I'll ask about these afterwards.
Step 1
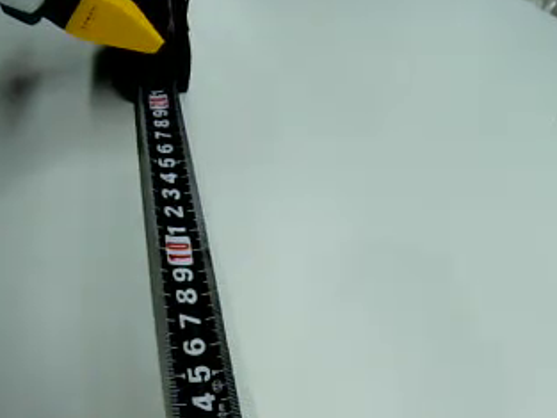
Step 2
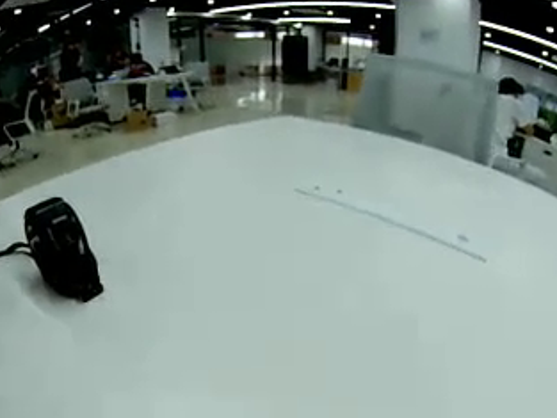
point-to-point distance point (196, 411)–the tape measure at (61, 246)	207 millimeters.
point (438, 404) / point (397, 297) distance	128 millimeters.
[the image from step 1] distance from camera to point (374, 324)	147 millimeters.
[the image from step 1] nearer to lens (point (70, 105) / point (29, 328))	Point (29, 328).
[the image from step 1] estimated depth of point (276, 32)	272 millimeters.
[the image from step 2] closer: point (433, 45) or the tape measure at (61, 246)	The tape measure at (61, 246).
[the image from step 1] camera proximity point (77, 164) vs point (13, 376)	Point (13, 376).
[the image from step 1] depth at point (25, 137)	189 millimeters.
